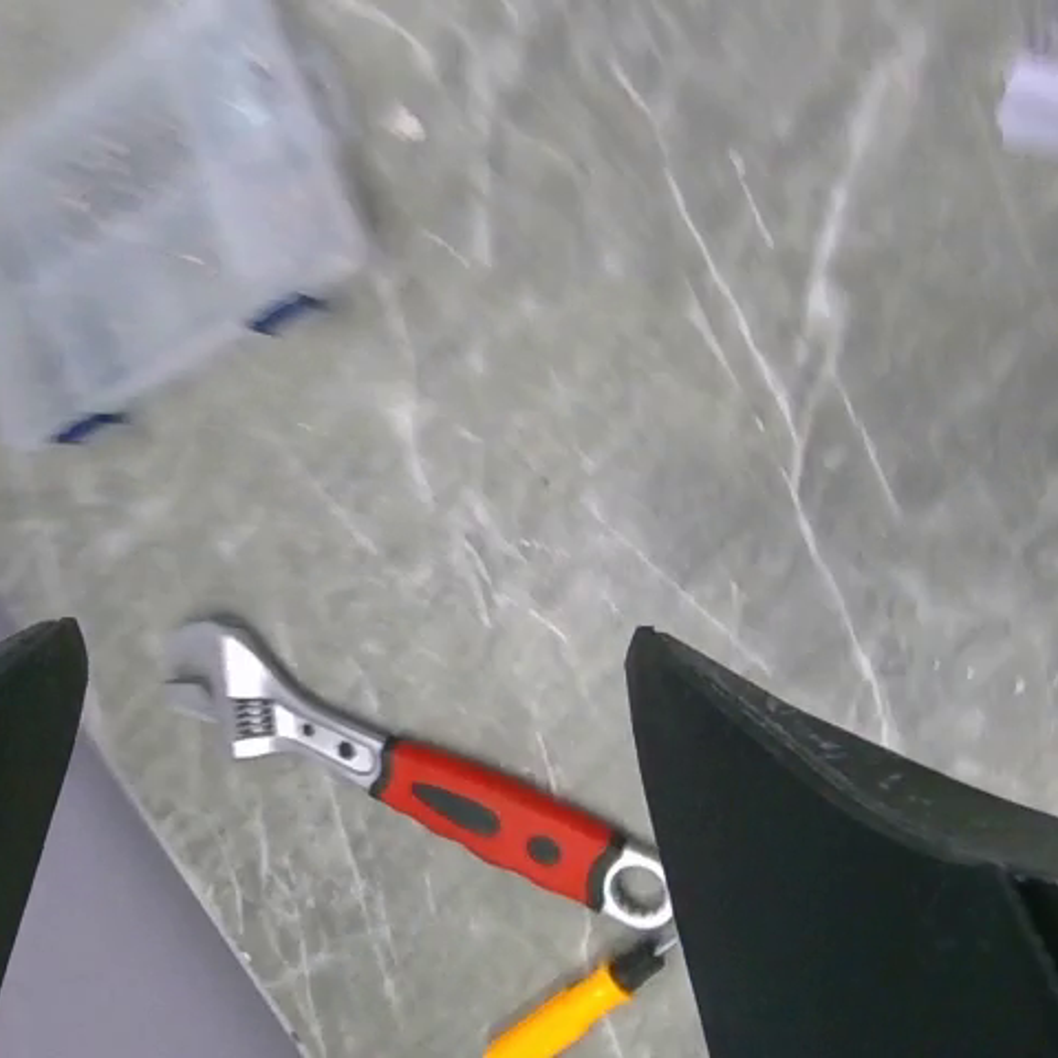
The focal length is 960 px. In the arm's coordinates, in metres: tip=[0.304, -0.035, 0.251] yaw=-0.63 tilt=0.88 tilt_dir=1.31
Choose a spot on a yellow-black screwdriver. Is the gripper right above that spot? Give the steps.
Yellow-black screwdriver: pixel (585, 1012)
Where the gripper would land: (634, 532)
Error right in the picture ≈ -0.011 m
Error up in the picture ≈ -0.197 m
Picture right, in the arm's axes = (cos(yaw), sin(yaw)) = (cos(-0.63), sin(-0.63)) = (0.808, -0.589)
Picture up, in the arm's axes = (-sin(yaw), cos(yaw)) = (0.589, 0.808)
Move = error right * picture right + error up * picture up = -0.011 * (0.808, -0.589) + (-0.197) * (0.589, 0.808) = (-0.125, -0.153) m
New position = tip + move = (0.304, -0.035) + (-0.125, -0.153) = (0.179, -0.188) m
Length of the move = sqrt((-0.125)^2 + (-0.153)^2) = 0.198 m
Lined up (within 0.02 m)? 0.198 >= 0.02, so no
